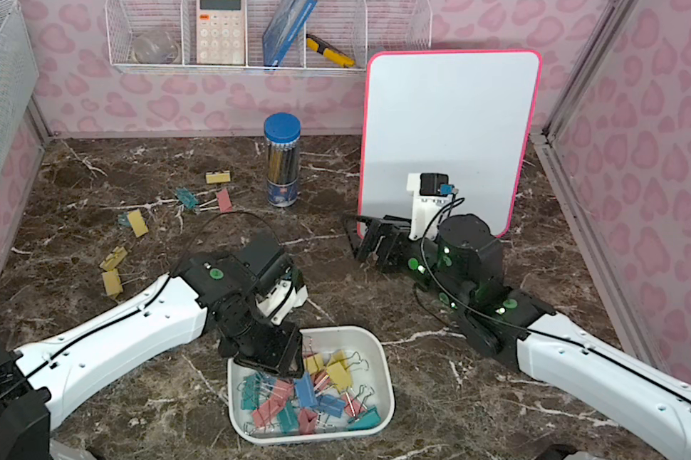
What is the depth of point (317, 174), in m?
1.16
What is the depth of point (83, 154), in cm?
120.8
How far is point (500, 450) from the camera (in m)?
0.80
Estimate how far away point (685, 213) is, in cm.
89.9
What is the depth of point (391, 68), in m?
0.84
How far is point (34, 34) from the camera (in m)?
1.07
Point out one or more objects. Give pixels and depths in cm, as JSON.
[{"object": "blue lid pencil canister", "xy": [283, 130], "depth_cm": 96.6}, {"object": "yellow utility knife", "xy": [337, 55], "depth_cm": 98.5}, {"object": "white calculator", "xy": [221, 16], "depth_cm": 96.0}, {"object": "yellow binder clip upright", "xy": [136, 218], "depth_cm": 104.5}, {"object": "blue book", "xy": [300, 3], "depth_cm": 87.8}]
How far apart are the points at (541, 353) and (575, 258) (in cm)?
55.7
